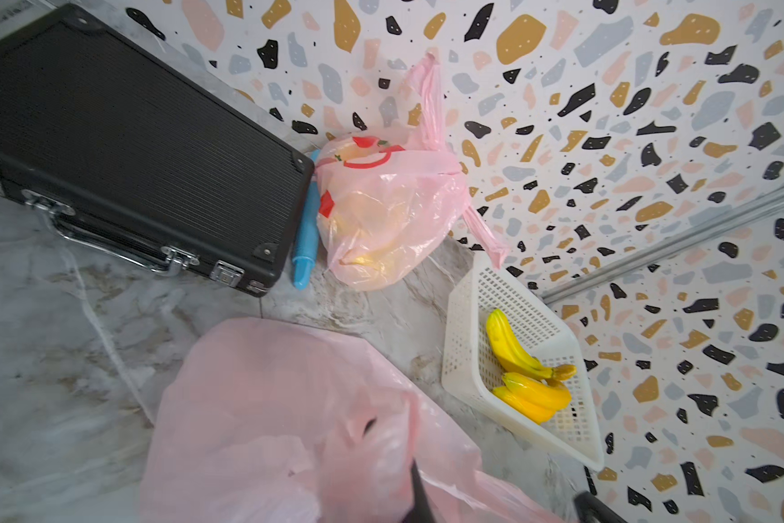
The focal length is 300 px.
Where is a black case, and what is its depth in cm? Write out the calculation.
Location: (147, 170)
Edges: (73, 239), (181, 75)
Span in pixels = sqrt((181 - 73)^2 + (239 - 75)^2) = 196 px
Real span ≈ 21.2 cm
Distance = focal length * real span / span in pixels = 300 * 21.2 / 196 = 32.4 cm
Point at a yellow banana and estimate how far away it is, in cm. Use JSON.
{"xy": [550, 395], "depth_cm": 51.7}
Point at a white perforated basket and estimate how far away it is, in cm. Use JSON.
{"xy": [487, 290], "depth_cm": 61.7}
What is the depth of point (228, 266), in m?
0.314
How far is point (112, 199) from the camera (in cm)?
27.0
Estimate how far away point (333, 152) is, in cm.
47.4
